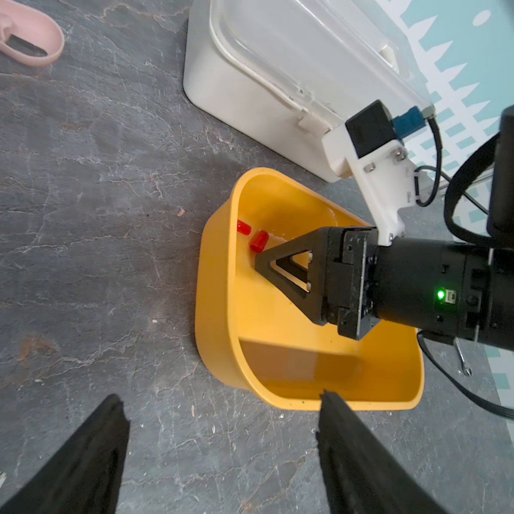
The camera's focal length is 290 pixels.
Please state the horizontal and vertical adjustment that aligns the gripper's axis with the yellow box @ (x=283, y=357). 2.4 inches right, 4.5 inches down.
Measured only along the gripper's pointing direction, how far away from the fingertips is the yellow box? 5.2 inches.
